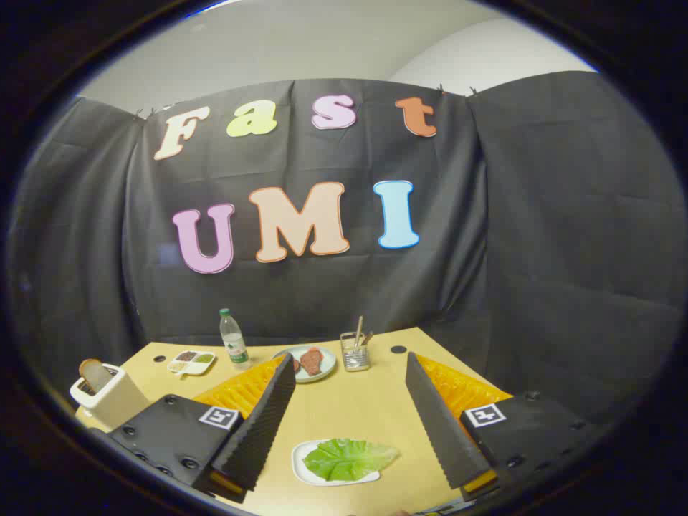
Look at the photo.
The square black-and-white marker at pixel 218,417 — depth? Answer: 5.8cm
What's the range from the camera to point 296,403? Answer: 47.8cm
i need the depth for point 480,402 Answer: 7.2cm
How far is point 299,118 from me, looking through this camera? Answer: 87.5cm
